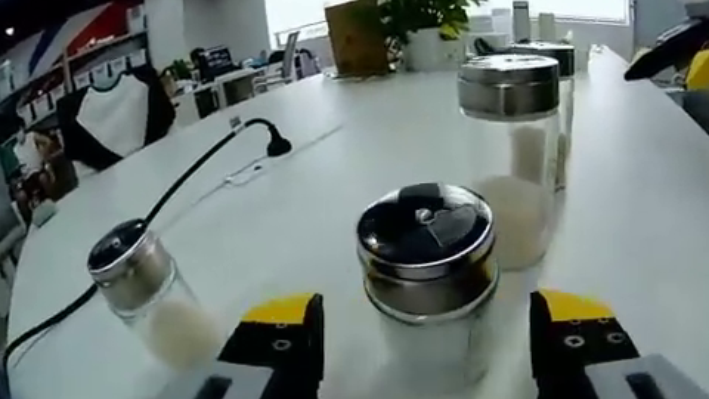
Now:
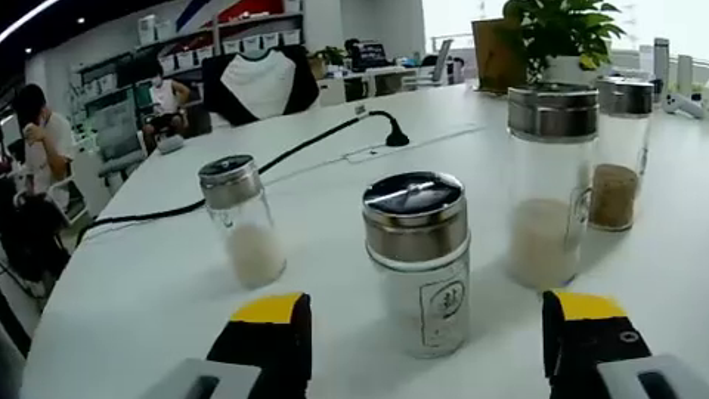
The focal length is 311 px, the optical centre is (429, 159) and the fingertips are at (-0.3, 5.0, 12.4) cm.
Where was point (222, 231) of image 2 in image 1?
[139, 330]
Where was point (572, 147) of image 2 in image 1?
[540, 122]
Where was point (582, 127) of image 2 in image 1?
[549, 101]
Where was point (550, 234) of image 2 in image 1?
[521, 216]
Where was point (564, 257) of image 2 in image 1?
[536, 237]
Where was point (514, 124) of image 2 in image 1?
[471, 105]
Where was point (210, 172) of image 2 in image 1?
[102, 260]
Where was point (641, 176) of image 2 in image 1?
[568, 135]
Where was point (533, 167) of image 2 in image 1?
[497, 148]
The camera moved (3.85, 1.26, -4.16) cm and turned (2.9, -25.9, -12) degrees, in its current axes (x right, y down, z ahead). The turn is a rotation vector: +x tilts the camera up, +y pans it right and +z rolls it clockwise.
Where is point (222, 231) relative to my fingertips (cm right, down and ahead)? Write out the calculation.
Same point in image 1: (139, 330)
Lens distortion: too large to triangulate
Estimated depth ~ 17.0 cm
Right of the camera ~ -13.8 cm
Down from the camera ~ 4.8 cm
From the fingertips = (right, down, depth) - fingertips = (-13.8, 4.8, 17.0) - (-0.3, 5.0, 12.4) = (-13.5, -0.2, 4.6) cm
Between the fingers? no
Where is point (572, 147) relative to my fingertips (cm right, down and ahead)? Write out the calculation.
Same point in image 1: (540, 122)
Lens distortion: small
With the camera's turn undone = (540, 122) rotated by (-2.9, 25.9, 12) degrees = (750, 178)
Shift in x = 750 - 572 = 178 px
Pixels from centre = 750 - 429 = 321 px
Depth = (focal length * move right - pixels from centre * move ahead) / shift = (311 * 3.85 - 321 * (-4.16)) / 178 = (1197.35 - (-1335.36)) / 178 = 2532.71 / 178 = 14.2 cm
Right of the camera ~ 7.1 cm
Down from the camera ~ -0.6 cm
From the fingertips = (right, down, depth) - fingertips = (7.1, -0.6, 14.2) - (-0.3, 5.0, 12.4) = (7.4, -5.6, 1.8) cm
Between the fingers? no
